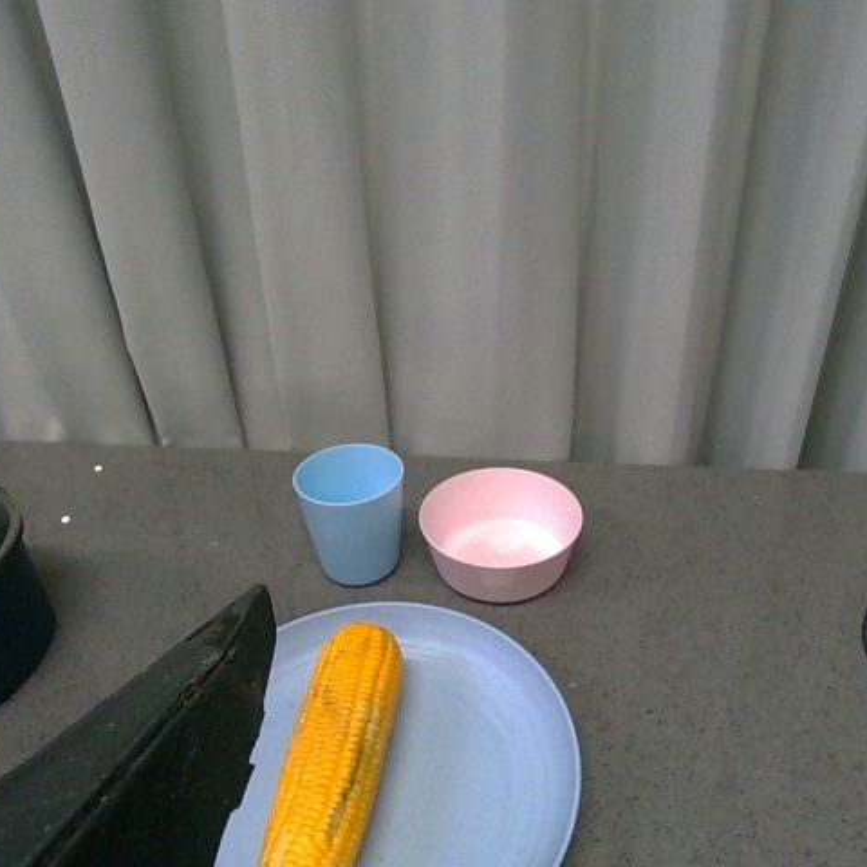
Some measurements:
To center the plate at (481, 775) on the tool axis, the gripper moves 1.6 centimeters left and 28.3 centimeters down.
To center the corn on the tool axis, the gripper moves 8.8 centimeters left and 24.0 centimeters down.
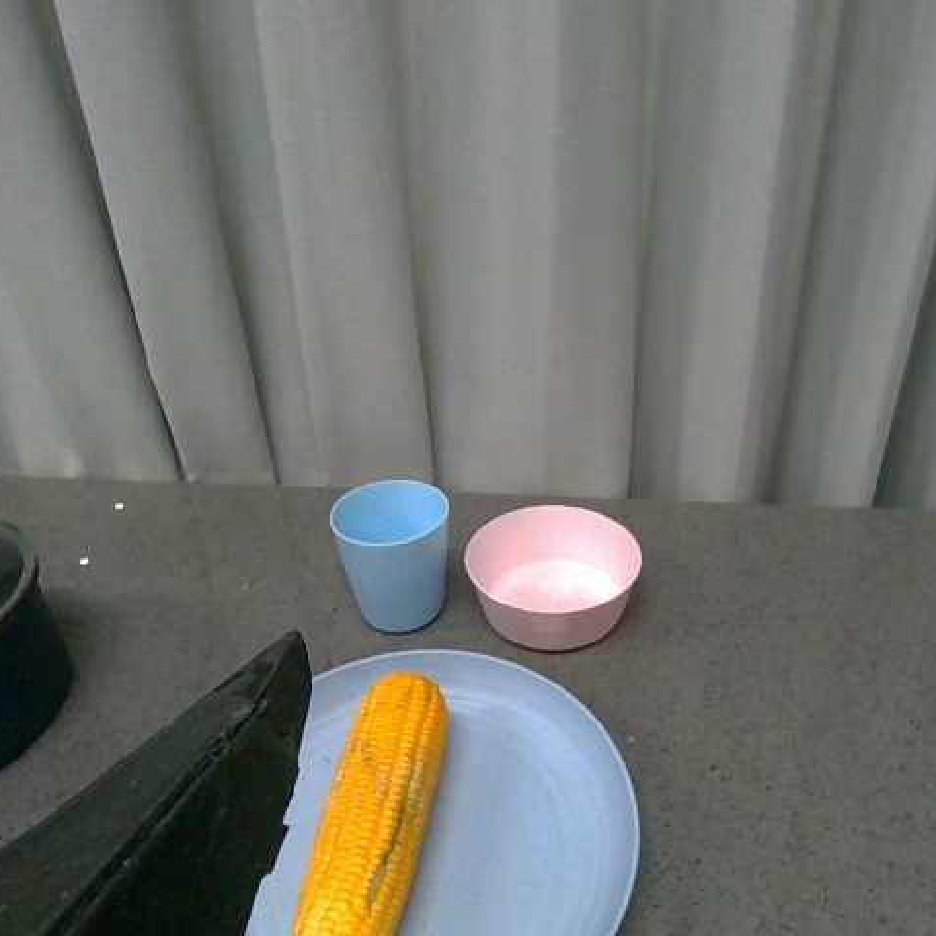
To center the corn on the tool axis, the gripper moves 8.9 centimeters left and 24.1 centimeters down.
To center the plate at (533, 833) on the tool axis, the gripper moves 1.7 centimeters left and 28.4 centimeters down.
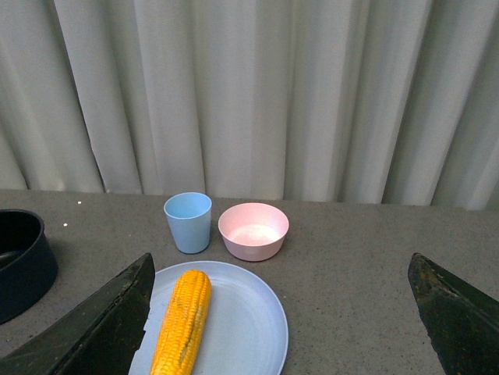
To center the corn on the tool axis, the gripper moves 8.5 centimeters left and 23.9 centimeters down.
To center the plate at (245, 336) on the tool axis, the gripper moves 1.4 centimeters left and 28.3 centimeters down.
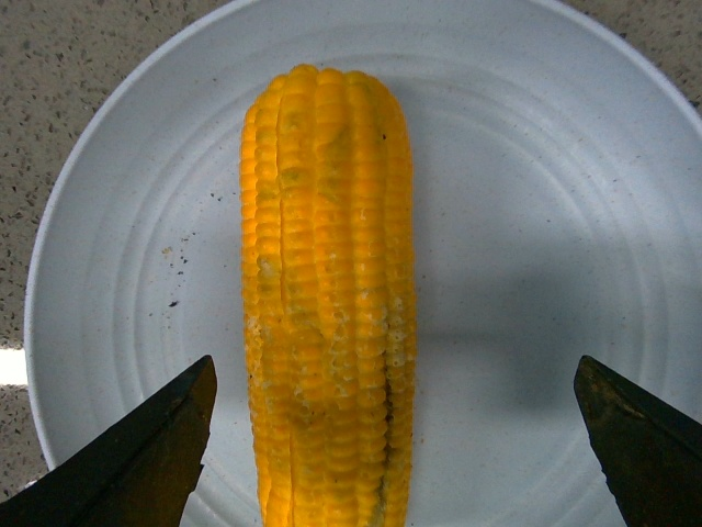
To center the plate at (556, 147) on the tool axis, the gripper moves 5.9 centimeters right and 3.3 centimeters up.
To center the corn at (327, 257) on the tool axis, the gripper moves 1.4 centimeters left and 1.9 centimeters up.
